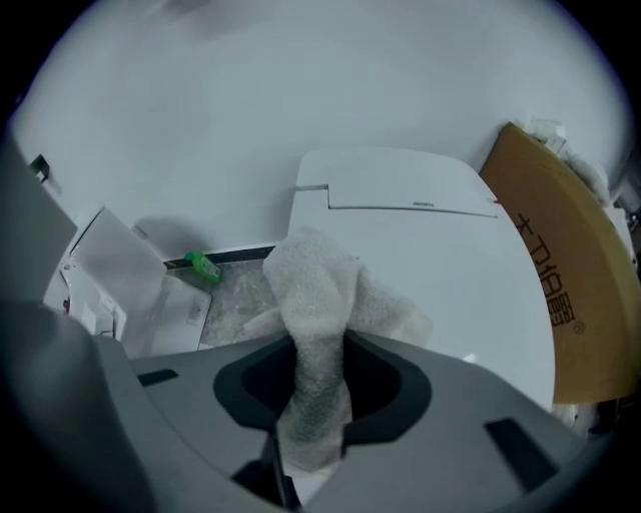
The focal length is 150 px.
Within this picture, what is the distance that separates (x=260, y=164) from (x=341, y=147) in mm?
229

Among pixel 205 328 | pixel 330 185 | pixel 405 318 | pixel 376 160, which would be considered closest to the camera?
pixel 405 318

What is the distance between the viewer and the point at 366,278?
120 mm

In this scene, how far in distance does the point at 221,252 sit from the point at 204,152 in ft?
1.674

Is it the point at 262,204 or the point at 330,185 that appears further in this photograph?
the point at 262,204

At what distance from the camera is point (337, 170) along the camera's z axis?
0.759ft

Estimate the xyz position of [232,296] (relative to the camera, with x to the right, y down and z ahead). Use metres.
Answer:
(-0.439, 0.193, 0.664)

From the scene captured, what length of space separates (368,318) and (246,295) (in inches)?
27.25

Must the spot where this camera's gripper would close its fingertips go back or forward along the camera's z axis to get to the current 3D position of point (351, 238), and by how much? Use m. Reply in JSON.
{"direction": "forward", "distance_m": 0.060}

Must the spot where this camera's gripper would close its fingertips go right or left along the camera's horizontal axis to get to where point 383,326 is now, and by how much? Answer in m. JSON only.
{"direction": "right", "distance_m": 0.055}

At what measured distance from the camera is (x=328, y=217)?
0.183 meters

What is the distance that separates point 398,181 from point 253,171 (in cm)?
38.0

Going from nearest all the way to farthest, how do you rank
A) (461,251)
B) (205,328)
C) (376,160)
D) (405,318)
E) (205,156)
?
(405,318), (461,251), (376,160), (205,156), (205,328)

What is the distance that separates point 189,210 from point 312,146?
50.9 cm

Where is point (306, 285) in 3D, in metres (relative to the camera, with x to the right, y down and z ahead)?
(-0.012, 0.021, 0.110)

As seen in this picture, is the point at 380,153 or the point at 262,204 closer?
the point at 380,153

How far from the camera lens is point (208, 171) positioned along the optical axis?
0.353 meters

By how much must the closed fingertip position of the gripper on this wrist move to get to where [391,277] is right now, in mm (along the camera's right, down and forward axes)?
(75, -33, 36)

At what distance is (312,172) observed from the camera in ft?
0.765

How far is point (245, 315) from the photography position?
61.7cm

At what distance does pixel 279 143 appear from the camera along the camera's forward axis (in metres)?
0.323

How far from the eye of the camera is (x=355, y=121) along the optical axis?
28.5cm

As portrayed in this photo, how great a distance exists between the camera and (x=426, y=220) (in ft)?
0.562

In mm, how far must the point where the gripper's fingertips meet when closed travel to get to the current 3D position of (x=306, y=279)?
37

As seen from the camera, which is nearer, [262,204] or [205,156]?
[205,156]

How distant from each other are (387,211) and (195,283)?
990 mm

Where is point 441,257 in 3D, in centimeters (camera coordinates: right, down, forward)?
(13.5, 0.0, 14.7)
